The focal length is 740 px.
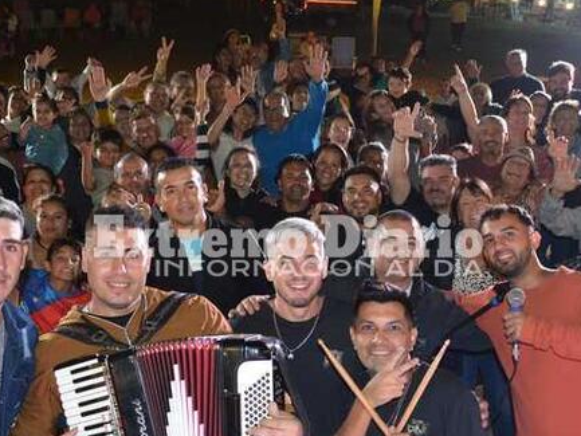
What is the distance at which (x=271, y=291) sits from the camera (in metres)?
5.15

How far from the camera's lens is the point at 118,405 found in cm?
284

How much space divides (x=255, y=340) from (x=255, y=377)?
0.48 ft

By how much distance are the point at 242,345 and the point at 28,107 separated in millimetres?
7527

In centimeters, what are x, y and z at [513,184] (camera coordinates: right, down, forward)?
(180, -27, 602)

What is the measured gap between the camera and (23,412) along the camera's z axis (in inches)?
124

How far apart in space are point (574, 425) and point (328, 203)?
9.99ft

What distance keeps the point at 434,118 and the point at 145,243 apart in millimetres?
6767

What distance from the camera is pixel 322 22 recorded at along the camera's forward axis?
33.2 metres

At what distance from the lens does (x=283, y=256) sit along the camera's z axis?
3603 mm

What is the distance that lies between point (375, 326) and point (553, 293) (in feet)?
3.25

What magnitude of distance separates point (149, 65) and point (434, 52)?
10.8 m

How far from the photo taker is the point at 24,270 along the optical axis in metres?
5.08

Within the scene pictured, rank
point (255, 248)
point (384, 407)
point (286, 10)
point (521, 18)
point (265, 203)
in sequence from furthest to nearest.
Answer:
point (521, 18) → point (286, 10) → point (265, 203) → point (255, 248) → point (384, 407)

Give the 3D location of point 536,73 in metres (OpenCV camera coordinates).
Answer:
(7.99, -4.71, 24.36)

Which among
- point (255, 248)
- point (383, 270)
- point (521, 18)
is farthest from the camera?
point (521, 18)

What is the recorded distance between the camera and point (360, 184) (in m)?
5.34

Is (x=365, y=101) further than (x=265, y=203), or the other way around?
(x=365, y=101)

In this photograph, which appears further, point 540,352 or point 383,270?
point 383,270

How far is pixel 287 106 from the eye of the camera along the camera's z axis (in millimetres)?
8310

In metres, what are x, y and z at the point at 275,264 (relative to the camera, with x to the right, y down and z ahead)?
(-0.07, 0.23, 3.62)

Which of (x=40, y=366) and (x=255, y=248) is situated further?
(x=255, y=248)

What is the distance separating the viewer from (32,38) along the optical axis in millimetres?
29620
